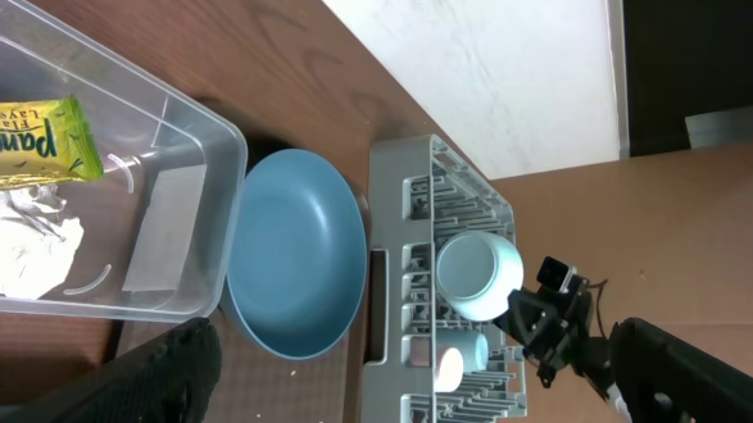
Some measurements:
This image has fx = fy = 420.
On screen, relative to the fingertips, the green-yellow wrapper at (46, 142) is higher.
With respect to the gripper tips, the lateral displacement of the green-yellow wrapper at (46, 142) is 20.3 cm to the left.
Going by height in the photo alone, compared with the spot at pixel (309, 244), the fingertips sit lower.
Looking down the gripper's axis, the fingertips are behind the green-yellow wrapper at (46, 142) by 14.6 cm.
